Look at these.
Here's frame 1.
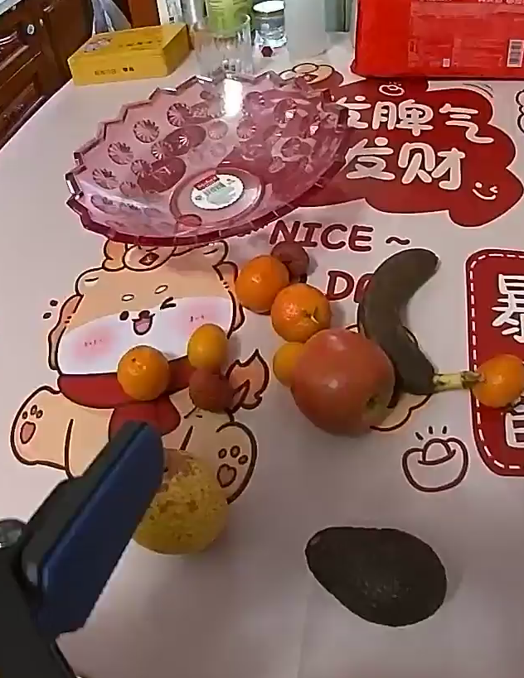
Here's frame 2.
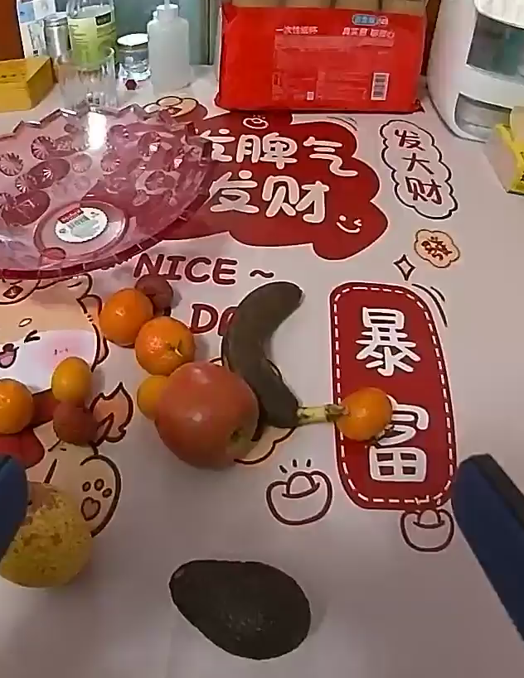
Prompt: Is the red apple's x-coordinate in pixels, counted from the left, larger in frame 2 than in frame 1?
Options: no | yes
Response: no

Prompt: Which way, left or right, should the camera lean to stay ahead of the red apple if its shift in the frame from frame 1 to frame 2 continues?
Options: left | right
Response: left

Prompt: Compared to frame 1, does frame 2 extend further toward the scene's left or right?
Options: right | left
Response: right

